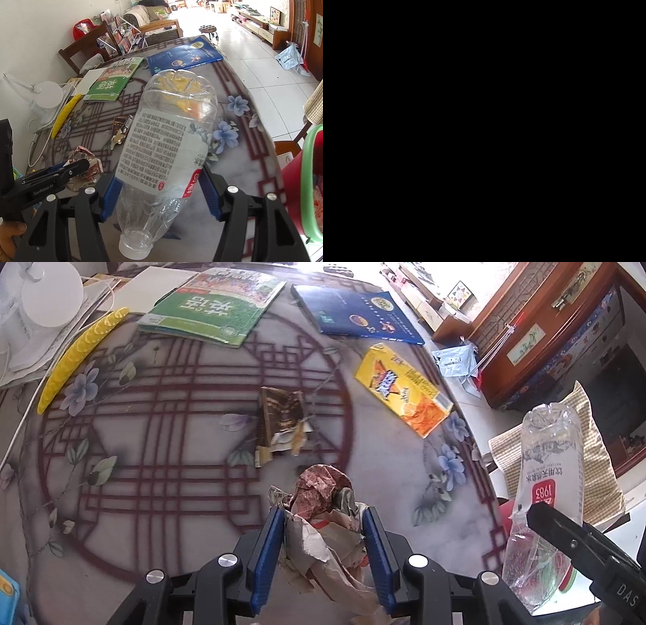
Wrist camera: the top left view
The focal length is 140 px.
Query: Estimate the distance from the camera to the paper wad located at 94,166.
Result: From the viewpoint of this photo, the paper wad located at 94,166 is 19.3 centimeters away.
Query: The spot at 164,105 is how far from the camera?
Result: Seen from the camera, the spot at 164,105 lies at a depth of 9.7 centimeters.
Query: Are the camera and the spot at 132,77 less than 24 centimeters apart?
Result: no
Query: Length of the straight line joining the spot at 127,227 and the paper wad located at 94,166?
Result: The distance from the spot at 127,227 to the paper wad located at 94,166 is 11.2 centimeters.
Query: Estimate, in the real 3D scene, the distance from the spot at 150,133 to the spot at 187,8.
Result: Taking depth into account, the spot at 150,133 and the spot at 187,8 are 580.2 centimeters apart.
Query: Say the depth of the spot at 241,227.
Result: Measured from the camera, the spot at 241,227 is 4.8 centimeters away.
